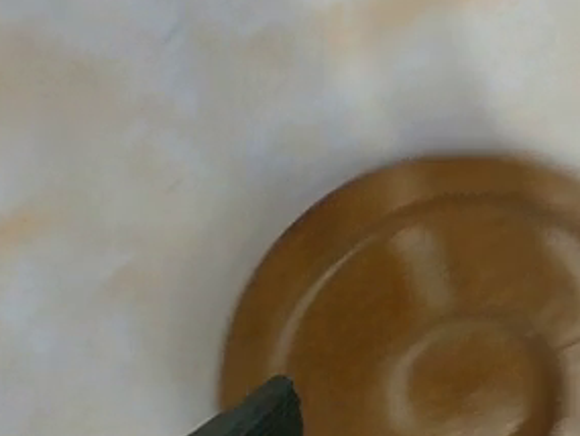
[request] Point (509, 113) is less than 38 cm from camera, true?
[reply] yes
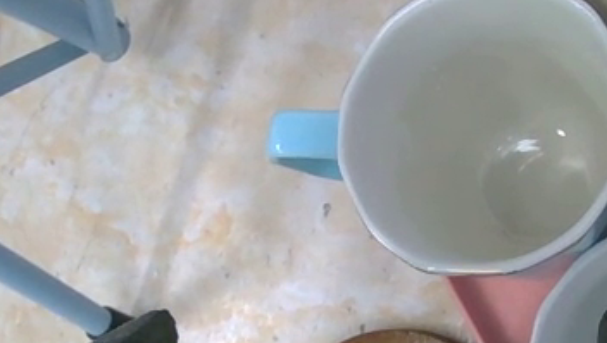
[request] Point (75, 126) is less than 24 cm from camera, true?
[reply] no
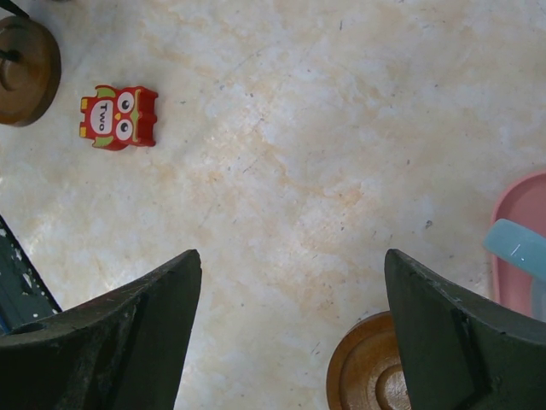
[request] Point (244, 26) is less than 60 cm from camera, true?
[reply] yes
